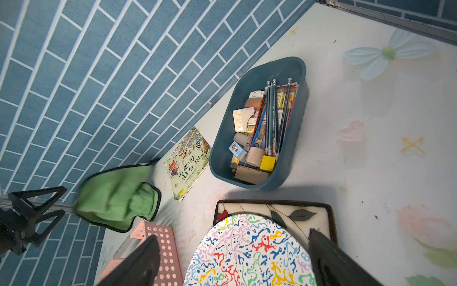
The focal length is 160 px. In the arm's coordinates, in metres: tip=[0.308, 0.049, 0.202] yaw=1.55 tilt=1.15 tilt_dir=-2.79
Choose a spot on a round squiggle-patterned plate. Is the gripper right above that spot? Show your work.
Round squiggle-patterned plate: at (248, 252)
Where the gripper would land: (320, 248)
Error right in the image ≈ -0.098 m
Error up in the image ≈ -0.005 m
Image right, in the arm's axes = (cos(yaw), sin(yaw)) = (cos(1.55), sin(1.55)) = (0.021, 1.000)
Image up, in the arm's axes = (-sin(yaw), cos(yaw)) = (-1.000, 0.021)
Move = error right · image right + error up · image up = -0.098 · (0.021, 1.000) + (-0.005) · (-1.000, 0.021) = (0.003, -0.098) m
Target = tip + move = (0.308, 0.049) + (0.003, -0.098) = (0.311, -0.049) m
Length of the move = √(0.003² + (-0.098)²) = 0.098 m
Lined up (within 0.02 m)? 0.098 ≥ 0.02, so no
